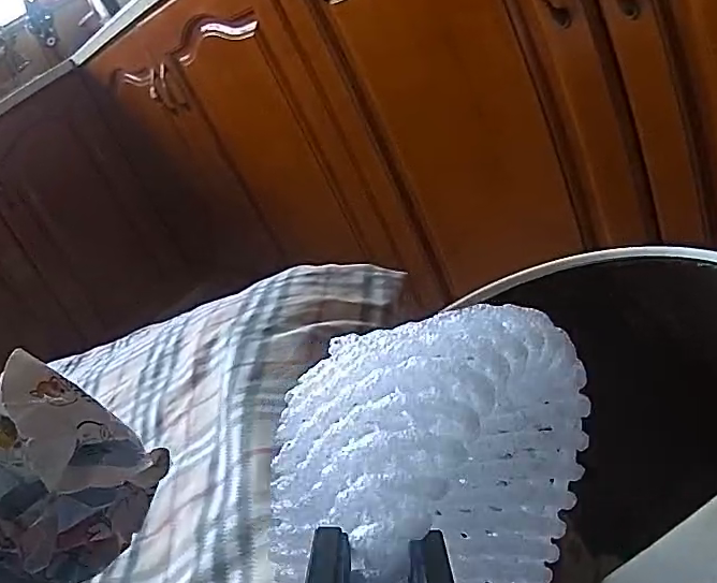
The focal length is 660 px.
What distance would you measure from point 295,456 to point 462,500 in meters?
0.040

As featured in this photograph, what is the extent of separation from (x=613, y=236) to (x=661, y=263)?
1.565 feet

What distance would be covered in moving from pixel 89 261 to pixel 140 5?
742mm

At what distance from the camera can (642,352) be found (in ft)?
0.905

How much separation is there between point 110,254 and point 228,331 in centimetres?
137.4

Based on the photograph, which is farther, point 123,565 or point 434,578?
point 123,565

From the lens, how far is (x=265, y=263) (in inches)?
56.22

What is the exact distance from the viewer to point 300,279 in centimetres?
43.8

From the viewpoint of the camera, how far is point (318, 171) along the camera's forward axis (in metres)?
1.057

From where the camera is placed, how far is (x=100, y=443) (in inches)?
6.53

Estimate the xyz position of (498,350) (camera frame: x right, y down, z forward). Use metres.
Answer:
(0.027, 0.011, 0.124)

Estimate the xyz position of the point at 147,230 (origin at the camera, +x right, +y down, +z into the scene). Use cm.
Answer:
(-55.4, -17.0, 168.6)

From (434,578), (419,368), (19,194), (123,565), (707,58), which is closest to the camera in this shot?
(434,578)

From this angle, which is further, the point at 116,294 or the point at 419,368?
the point at 116,294

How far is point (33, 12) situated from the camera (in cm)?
171.5

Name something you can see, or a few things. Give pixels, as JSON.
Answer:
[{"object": "white foam net", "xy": [433, 435]}]

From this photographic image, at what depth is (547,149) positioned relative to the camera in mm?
697

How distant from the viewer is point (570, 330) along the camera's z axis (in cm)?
28.5
